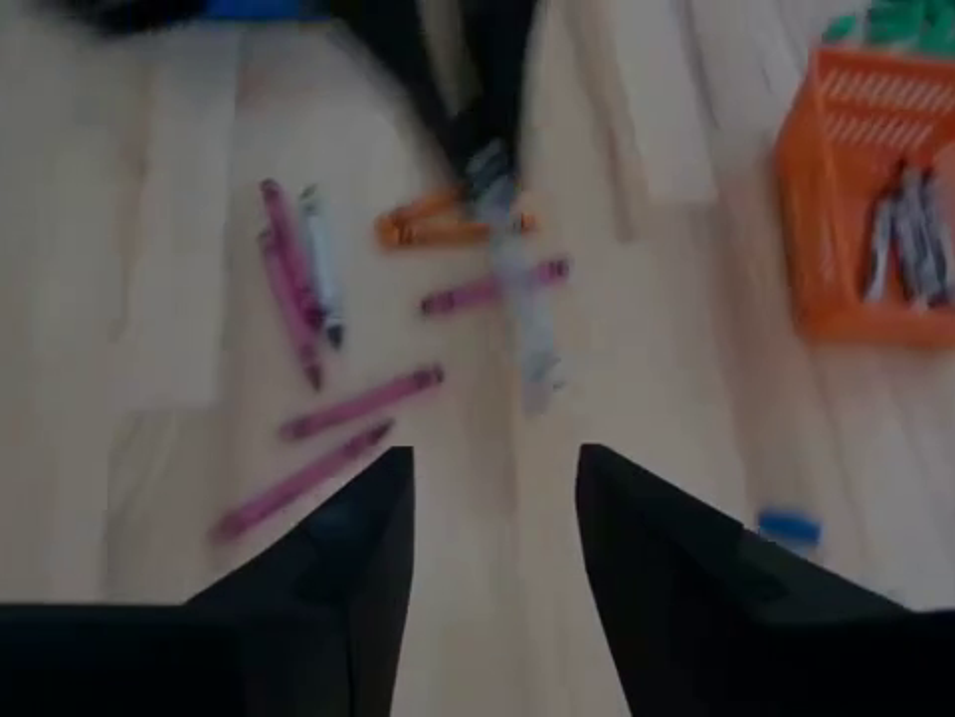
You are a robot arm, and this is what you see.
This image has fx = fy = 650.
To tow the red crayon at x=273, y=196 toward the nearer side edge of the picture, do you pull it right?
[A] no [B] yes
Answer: [A] no
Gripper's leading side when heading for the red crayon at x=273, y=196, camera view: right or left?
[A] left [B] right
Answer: [A] left
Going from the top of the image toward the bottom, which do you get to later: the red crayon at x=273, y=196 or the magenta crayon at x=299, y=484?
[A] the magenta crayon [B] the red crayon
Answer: [A] the magenta crayon
